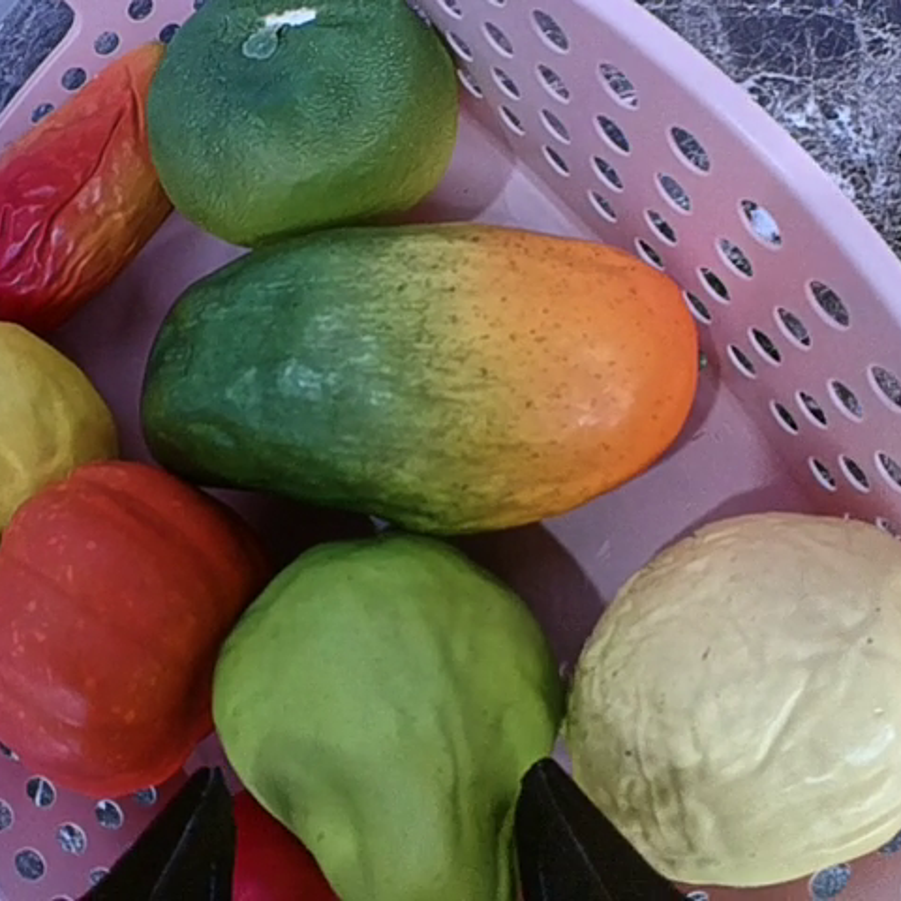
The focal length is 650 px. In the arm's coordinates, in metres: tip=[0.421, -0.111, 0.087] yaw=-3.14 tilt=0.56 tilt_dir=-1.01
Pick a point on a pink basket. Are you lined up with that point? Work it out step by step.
Pink basket: pixel (605, 132)
Going straight down, the gripper lands at: (376, 795)
Gap right in the image ≈ 0.040 m
Gap up in the image ≈ 0.111 m
Image right, in the arm's axes = (cos(yaw), sin(yaw)) = (cos(-3.14), sin(-3.14)) = (-1.000, -0.002)
Image up, in the arm's axes = (-sin(yaw), cos(yaw)) = (0.002, -1.000)
Move = gap right × image right + gap up × image up = 0.040 × (-1.000, -0.002) + 0.111 × (0.002, -1.000) = (-0.040, -0.111) m
New position = tip + move = (0.421, -0.111) + (-0.040, -0.111) = (0.381, -0.222) m
Length of the move = √((-0.040)² + (-0.111)²) = 0.118 m
Lined up (within 0.02 m)? 0.118 ≥ 0.02, so no
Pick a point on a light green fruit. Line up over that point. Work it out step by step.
Light green fruit: pixel (387, 684)
Going straight down, the gripper lands at: (376, 795)
Gap right in the image ≈ 0.002 m
Gap up in the image ≈ 0.019 m
Image right, in the arm's axes = (cos(yaw), sin(yaw)) = (cos(-3.14), sin(-3.14)) = (-1.000, -0.002)
Image up, in the arm's axes = (-sin(yaw), cos(yaw)) = (0.002, -1.000)
Move = gap right × image right + gap up × image up = 0.002 × (-1.000, -0.002) + 0.019 × (0.002, -1.000) = (-0.002, -0.019) m
New position = tip + move = (0.421, -0.111) + (-0.002, -0.019) = (0.419, -0.130) m
Length of the move = √((-0.002)² + (-0.019)²) = 0.019 m
Lined up before moving (within 0.02 m)? 0.019 < 0.02, so yes
